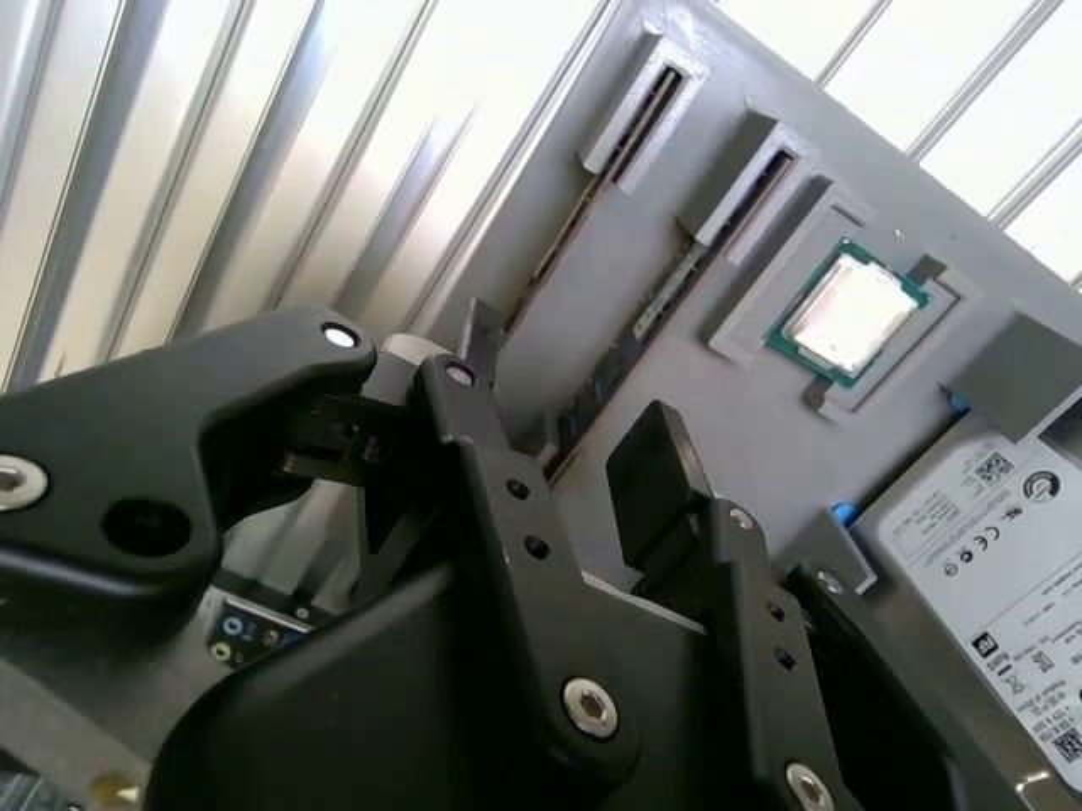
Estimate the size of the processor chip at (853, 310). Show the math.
Real span ~ 3.6 cm
Endpoints: (810, 366), (887, 267)
Span in the image = sqrt((887 - 810)**2 + (366 - 267)**2) = 125 px
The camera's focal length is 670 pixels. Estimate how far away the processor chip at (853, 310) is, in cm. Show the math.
Depth = focal length * real span / span in the image = 670 * 3.6 / 125 = 19.3 cm
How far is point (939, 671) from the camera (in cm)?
19.9
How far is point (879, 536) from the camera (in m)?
0.237
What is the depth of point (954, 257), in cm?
20.4
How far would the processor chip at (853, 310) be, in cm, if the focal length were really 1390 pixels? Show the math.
Depth = focal length * real span / span in the image = 1390 * 3.6 / 125 = 40.0 cm
